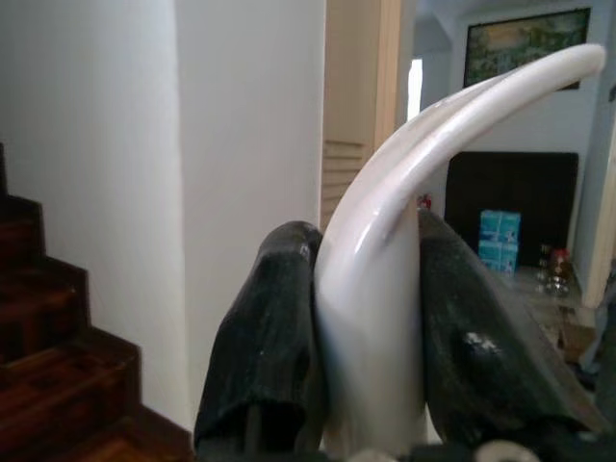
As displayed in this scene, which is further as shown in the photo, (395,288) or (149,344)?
(149,344)

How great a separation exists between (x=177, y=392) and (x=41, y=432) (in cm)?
27.1

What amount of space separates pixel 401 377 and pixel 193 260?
2.593ft

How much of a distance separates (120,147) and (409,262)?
920mm

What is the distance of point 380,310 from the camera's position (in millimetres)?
63

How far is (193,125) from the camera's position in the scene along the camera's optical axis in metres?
0.799

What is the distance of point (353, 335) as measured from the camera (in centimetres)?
6.4

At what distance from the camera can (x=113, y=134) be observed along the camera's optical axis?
870 mm

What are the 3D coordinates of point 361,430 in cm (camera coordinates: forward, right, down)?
(6.7, 0.9, 3.5)

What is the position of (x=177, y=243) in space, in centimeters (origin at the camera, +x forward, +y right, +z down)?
(79.0, -26.5, 3.7)

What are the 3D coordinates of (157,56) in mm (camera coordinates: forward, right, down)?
(791, -307, -345)

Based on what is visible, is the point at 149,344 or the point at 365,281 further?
the point at 149,344

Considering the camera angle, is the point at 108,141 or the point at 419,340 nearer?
the point at 419,340

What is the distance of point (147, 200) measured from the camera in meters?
0.818

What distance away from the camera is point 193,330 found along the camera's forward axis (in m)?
0.831

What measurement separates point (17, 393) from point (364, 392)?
1050mm

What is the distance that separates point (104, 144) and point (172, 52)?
28.0 centimetres

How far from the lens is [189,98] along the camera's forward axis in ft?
2.589

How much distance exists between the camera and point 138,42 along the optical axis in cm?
81.5

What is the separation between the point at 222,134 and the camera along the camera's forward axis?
33.81 inches
